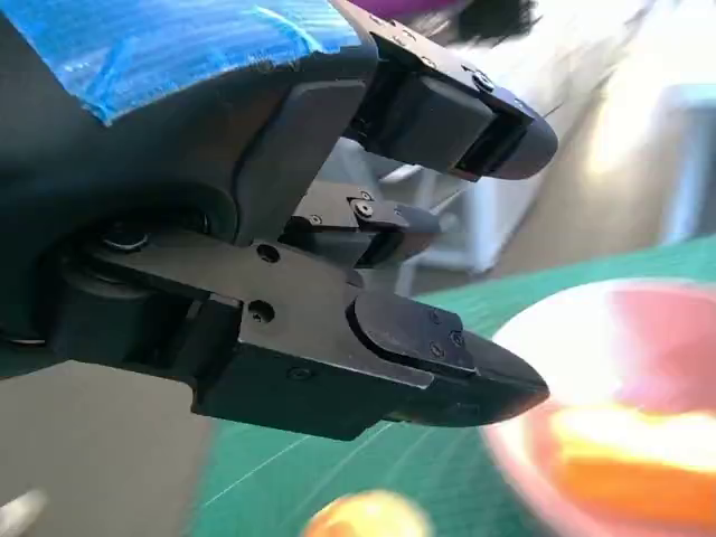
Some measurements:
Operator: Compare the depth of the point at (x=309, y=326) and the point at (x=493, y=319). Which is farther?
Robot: point at (x=493, y=319)
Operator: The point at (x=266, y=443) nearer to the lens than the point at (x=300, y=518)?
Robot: no
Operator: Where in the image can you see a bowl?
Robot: (x=627, y=324)
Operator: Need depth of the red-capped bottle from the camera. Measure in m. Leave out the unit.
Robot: red-capped bottle not found
